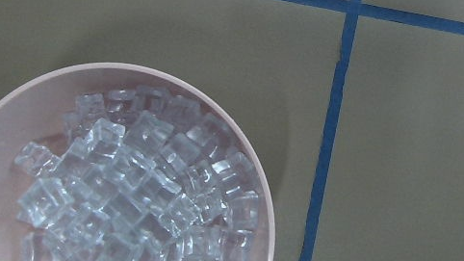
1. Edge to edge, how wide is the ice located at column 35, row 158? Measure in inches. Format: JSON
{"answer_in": 1.0}
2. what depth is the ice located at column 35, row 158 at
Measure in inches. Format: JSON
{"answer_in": 12.2}
